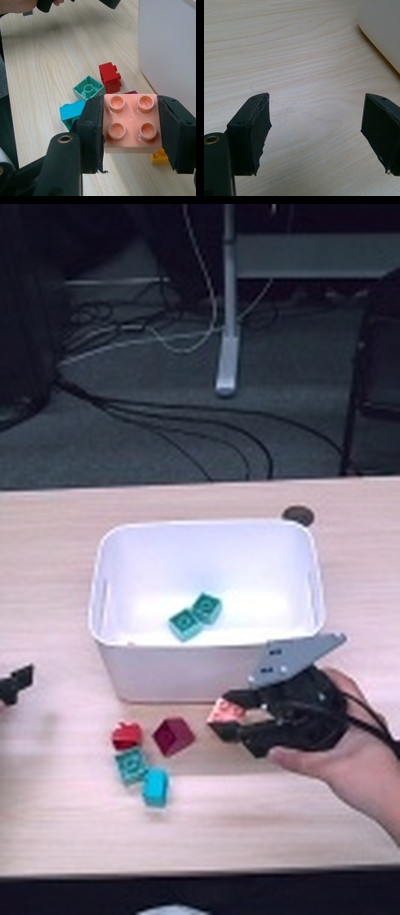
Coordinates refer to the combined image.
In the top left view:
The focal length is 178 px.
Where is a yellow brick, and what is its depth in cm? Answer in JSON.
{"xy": [160, 156], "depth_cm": 19.0}
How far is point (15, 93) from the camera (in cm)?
27.0
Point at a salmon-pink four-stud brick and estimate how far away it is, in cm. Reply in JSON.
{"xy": [131, 122], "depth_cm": 9.9}
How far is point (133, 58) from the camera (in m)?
0.29
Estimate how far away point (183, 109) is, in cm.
8.4
